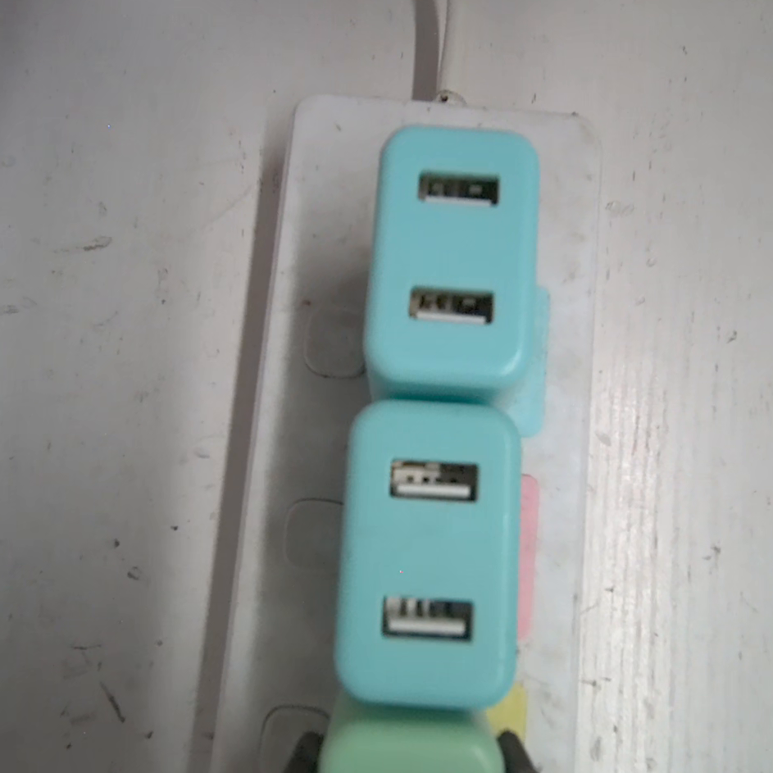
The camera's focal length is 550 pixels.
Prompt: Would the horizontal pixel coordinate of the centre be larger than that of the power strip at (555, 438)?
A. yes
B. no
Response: B. no

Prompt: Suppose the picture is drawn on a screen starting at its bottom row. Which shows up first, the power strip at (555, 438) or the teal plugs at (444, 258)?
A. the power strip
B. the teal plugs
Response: A. the power strip

